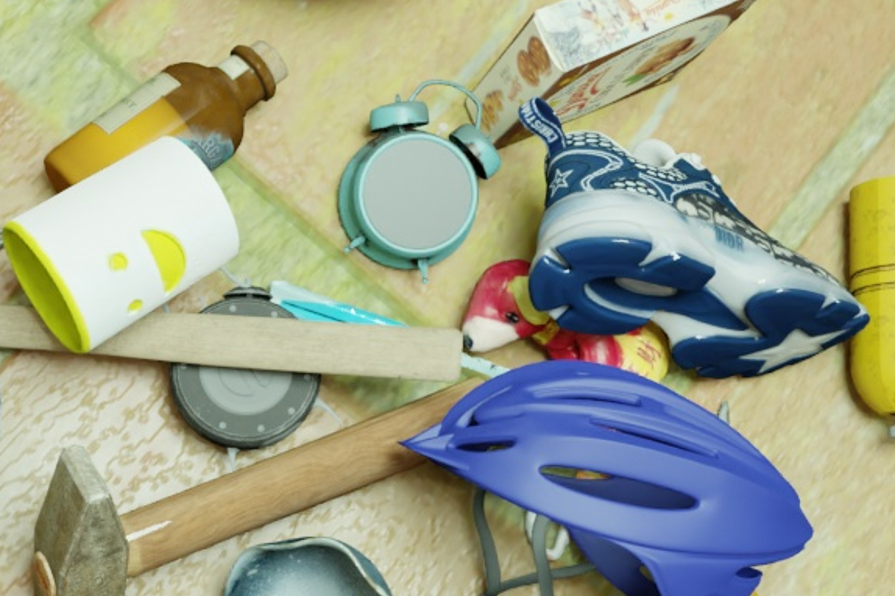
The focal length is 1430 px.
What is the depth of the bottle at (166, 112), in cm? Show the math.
Edge pixels: (44, 159), (275, 92)
Physical size across the view ≈ 14.6 cm
Size in pixels = √((275 − 44)² + (159 − 92)²) = 241 px
Depth = focal length × physical size / size in pixels = 1430 × 14.6 / 241 = 86.6 cm
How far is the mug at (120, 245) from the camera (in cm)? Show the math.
Edge pixels: (29, 302), (223, 192)
Physical size across the view ≈ 12.4 cm
Size in pixels = √((223 − 29)² + (302 − 192)²) = 223 px
Depth = focal length × physical size / size in pixels = 1430 × 12.4 / 223 = 79.5 cm
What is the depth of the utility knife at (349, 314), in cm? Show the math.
Edge pixels: (269, 291), (502, 374)
Physical size across the view ≈ 15.2 cm
Size in pixels = √((502 − 269)² + (374 − 291)²) = 247 px
Depth = focal length × physical size / size in pixels = 1430 × 15.2 / 247 = 88.0 cm
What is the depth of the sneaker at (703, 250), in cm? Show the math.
Edge pixels: (543, 210), (865, 325)
Physical size across the view ≈ 20.9 cm
Size in pixels = √((865 − 543)² + (325 − 210)²) = 342 px
Depth = focal length × physical size / size in pixels = 1430 × 20.9 / 342 = 87.4 cm
